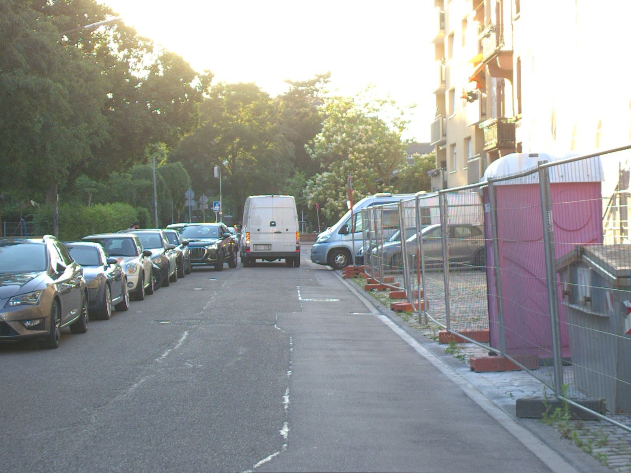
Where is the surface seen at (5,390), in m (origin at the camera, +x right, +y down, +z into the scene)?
(-2.89, 1.43, 12.60)

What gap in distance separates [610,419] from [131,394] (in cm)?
436

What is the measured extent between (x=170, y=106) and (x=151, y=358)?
38.1 metres

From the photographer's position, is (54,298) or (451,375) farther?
(54,298)

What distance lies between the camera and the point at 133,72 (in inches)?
2057

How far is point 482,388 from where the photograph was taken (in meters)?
13.0

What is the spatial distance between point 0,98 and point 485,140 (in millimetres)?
34165

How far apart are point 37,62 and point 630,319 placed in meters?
20.7

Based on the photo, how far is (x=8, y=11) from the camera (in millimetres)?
26785

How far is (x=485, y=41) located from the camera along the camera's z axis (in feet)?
189

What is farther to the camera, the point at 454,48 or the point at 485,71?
the point at 454,48

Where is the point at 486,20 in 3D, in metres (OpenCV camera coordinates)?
(7.55, -9.50, 59.66)

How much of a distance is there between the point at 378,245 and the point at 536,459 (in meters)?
29.3

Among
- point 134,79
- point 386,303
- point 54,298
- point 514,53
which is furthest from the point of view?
point 134,79

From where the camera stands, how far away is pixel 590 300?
1183cm

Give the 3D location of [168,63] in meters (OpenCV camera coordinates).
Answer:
(-6.22, -7.31, 57.38)

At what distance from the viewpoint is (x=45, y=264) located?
17.7 meters

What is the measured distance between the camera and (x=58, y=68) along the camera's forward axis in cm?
2991

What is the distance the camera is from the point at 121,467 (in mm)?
8490

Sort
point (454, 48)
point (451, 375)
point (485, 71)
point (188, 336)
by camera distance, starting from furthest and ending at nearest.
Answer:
point (454, 48)
point (485, 71)
point (188, 336)
point (451, 375)

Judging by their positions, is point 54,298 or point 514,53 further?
point 514,53

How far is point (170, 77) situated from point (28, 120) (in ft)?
90.4

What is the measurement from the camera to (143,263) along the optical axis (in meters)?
28.2
